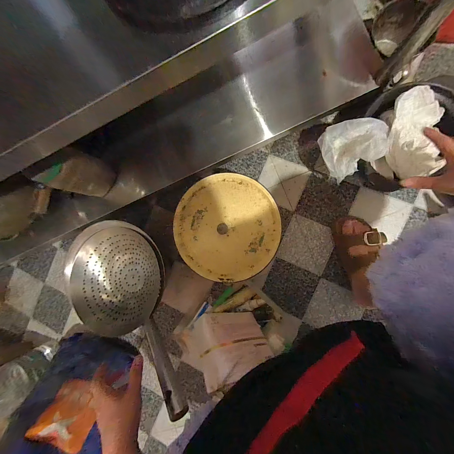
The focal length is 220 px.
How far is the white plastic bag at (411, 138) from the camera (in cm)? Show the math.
Opposite edges: (416, 86), (419, 176)
Actual size ~ 20.3 cm
Size in the image = sqrt((419 - 416)**2 + (176 - 86)**2) = 90 px
Depth = focal length * actual size / size in the image = 220 * 20.3 / 90 = 49.6 cm
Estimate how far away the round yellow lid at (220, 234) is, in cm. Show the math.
Opposite edges: (227, 172), (227, 283)
Actual size ~ 27.2 cm
Size in the image = 283 - 172 = 111 px
Depth = focal length * actual size / size in the image = 220 * 27.2 / 111 = 53.9 cm
